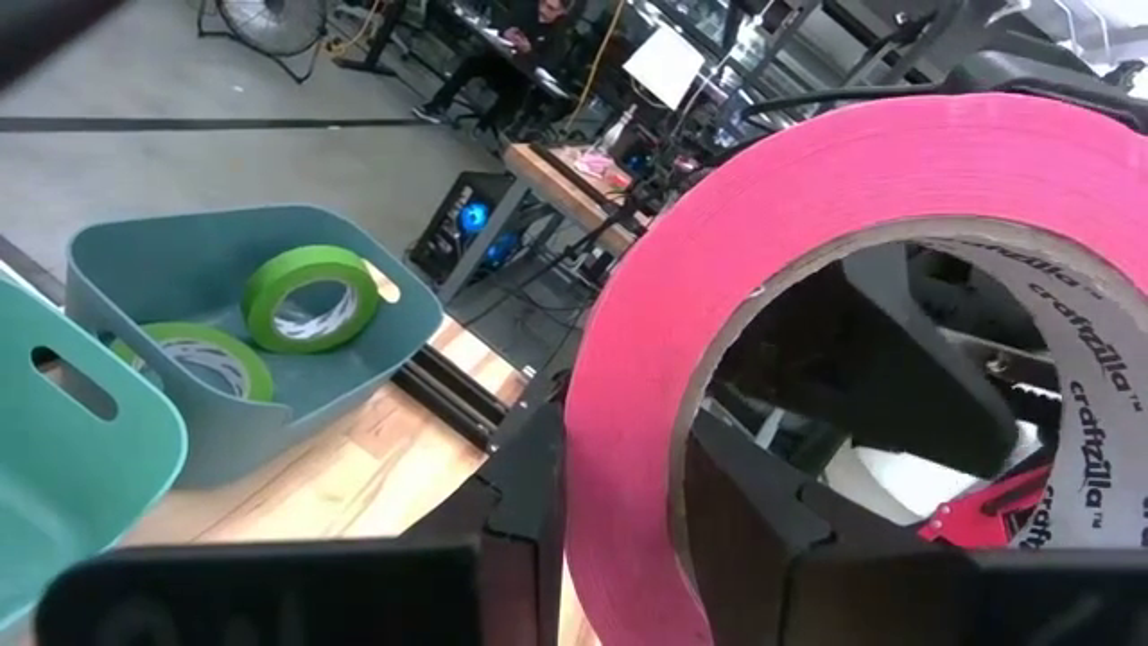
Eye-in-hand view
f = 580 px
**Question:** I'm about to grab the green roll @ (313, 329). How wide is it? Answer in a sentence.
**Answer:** That'd be about 11.7 cm.

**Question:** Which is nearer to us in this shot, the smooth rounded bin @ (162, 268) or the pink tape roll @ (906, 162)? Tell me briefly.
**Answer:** The pink tape roll, by the look of it.

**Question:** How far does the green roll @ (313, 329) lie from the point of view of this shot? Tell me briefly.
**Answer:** About 57.5 cm from the camera.

